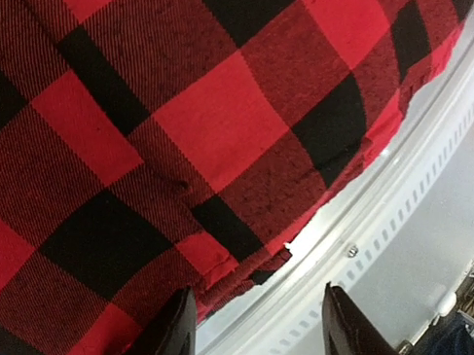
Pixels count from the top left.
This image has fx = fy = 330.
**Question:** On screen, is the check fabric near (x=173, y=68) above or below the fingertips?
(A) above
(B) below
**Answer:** (A)

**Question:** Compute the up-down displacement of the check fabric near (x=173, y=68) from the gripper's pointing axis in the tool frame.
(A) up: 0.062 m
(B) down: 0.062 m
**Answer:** (A)

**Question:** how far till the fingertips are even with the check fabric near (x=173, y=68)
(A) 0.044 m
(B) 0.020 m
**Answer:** (A)

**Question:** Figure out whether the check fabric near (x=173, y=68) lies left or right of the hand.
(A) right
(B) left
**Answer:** (B)

